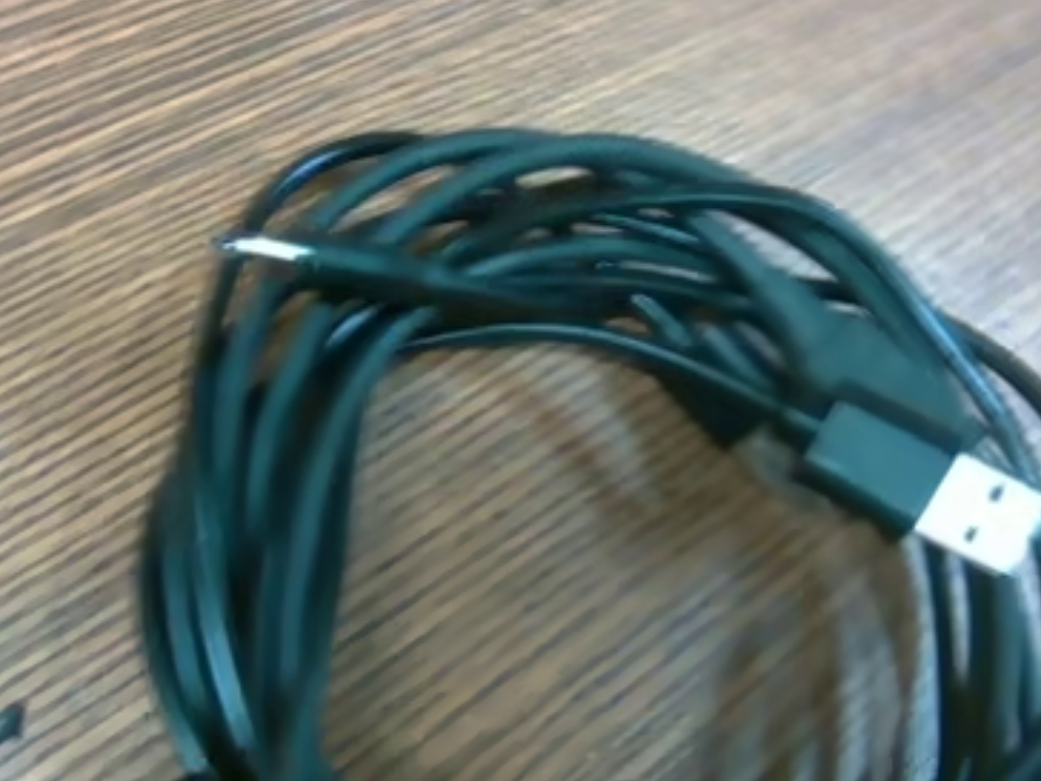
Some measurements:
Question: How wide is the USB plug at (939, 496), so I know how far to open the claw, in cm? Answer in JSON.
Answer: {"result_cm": 1.1}

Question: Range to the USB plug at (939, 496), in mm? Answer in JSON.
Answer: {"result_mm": 108}

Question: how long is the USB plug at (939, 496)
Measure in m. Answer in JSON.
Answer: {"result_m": 0.028}

